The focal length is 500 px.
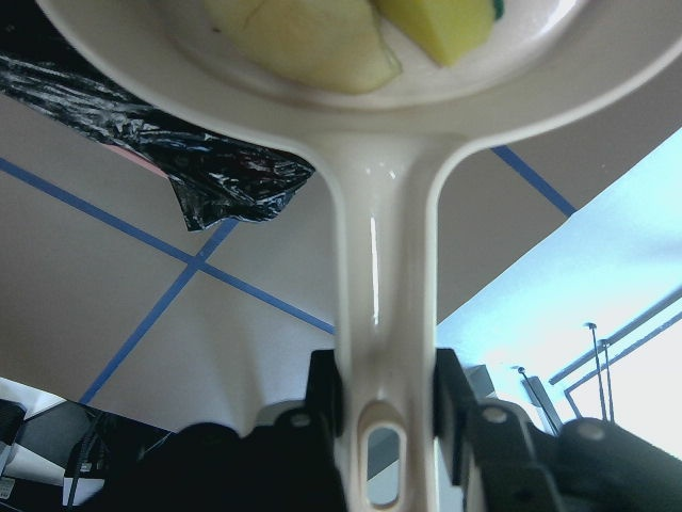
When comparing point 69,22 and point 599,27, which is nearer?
point 69,22

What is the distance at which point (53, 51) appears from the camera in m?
0.23

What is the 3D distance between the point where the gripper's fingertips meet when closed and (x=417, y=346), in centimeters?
2.2

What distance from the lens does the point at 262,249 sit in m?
0.43

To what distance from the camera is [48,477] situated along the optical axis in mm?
714

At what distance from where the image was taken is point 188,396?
0.54 m

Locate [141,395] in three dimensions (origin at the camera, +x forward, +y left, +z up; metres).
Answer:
(0.527, 0.221, -0.149)

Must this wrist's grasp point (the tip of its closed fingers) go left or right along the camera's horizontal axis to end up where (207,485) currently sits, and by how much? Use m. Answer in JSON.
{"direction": "left", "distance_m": 0.039}

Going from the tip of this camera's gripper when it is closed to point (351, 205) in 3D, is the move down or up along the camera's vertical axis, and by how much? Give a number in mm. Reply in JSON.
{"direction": "up", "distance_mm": 53}

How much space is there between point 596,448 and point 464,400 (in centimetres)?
3.2

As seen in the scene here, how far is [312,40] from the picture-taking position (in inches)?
7.01

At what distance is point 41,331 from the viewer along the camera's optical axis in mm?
457

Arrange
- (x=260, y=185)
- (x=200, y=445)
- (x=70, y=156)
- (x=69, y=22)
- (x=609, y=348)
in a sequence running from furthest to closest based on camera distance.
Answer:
1. (x=609, y=348)
2. (x=70, y=156)
3. (x=260, y=185)
4. (x=69, y=22)
5. (x=200, y=445)

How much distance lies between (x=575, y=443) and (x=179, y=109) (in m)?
0.13

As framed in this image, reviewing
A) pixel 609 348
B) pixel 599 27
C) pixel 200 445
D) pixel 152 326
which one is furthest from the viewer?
pixel 609 348

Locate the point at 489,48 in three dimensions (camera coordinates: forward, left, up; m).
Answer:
(0.184, -0.052, 0.076)

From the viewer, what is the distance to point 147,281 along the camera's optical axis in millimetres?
436

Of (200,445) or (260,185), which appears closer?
(200,445)

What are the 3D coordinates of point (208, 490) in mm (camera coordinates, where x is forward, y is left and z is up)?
(95, 27, -45)

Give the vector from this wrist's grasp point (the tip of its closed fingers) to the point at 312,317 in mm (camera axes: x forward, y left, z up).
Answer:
(326, 47, -22)

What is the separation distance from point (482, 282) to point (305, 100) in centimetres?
34.4

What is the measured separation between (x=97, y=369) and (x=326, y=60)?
17.27 inches

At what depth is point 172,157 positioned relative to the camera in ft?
0.86

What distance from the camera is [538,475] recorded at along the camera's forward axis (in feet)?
0.27

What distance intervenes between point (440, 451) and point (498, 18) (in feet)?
0.50

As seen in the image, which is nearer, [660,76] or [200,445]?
[200,445]

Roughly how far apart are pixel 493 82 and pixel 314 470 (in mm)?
153
